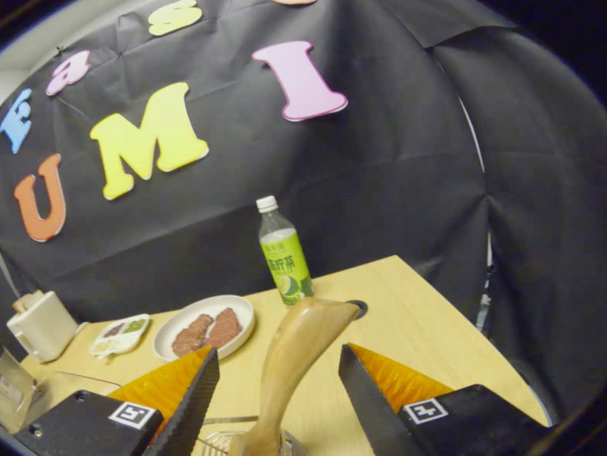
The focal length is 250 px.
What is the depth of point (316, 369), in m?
0.285
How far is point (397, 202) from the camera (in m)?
0.623
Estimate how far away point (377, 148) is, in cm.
57.5
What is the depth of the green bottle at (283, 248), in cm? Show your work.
Physical size ≈ 6.2 cm
Endpoints: (264, 255), (300, 243)
Size in pixels = √((300 − 264)² + (255 − 243)²) = 38 px
Distance = focal length × physical size ÷ size in pixels = 250 × 6.2 ÷ 38 = 40.8 cm
